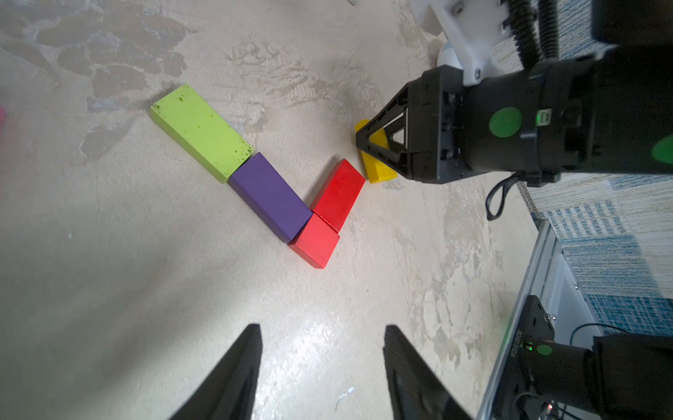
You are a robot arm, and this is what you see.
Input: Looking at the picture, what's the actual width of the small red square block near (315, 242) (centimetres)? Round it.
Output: 3
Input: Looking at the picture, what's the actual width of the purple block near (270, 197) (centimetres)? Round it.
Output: 3
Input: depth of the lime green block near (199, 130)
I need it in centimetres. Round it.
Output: 16
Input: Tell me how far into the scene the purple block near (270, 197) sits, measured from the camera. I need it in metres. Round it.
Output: 0.17
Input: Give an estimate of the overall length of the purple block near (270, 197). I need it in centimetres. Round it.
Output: 6
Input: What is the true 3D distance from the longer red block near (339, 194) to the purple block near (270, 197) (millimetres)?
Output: 63
